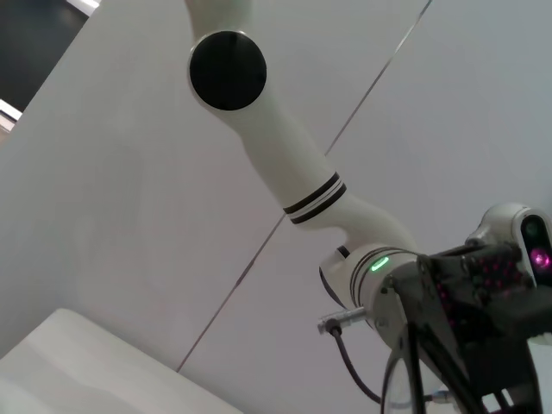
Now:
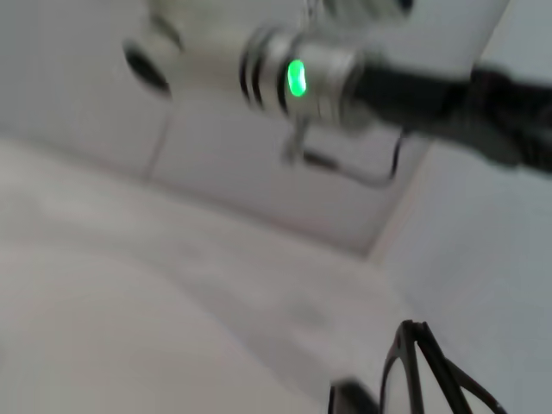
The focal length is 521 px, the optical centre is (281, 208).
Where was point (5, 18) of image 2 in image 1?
[113, 209]
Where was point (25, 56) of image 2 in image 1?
[118, 240]
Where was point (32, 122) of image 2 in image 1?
[105, 293]
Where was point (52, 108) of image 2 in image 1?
[125, 284]
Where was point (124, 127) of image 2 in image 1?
[180, 309]
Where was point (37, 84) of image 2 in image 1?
[120, 263]
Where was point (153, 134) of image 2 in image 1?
[202, 319]
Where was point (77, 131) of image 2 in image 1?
[139, 306]
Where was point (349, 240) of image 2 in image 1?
out of view
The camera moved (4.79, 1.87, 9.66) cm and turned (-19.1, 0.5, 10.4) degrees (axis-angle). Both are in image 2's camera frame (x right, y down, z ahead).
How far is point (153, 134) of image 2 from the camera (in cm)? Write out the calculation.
In image 1: (202, 319)
Lens distortion: small
Corrected for the turn = (202, 319) rotated by (19.1, -0.5, -10.4) degrees = (204, 157)
Shift in x = 204 - 153 = 51 px
Pixels from centre = 204 - 281 = -77 px
Depth = (focal length * move right - pixels from centre * move ahead) / shift = (521 * 4.79 - (-77) * 9.66) / 51 = (2495.59 - (-743.82)) / 51 = 3239.41 / 51 = 63.5 cm
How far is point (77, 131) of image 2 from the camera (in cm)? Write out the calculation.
In image 1: (139, 306)
Lens distortion: small
Corrected for the turn = (139, 306) rotated by (19.1, -0.5, -10.4) degrees = (140, 156)
Shift in x = 140 - 77 = 63 px
Pixels from centre = 140 - 281 = -141 px
Depth = (focal length * move right - pixels from centre * move ahead) / shift = (521 * 4.79 - (-141) * 9.66) / 63 = (2495.59 - (-1362.06)) / 63 = 3857.65 / 63 = 61.2 cm
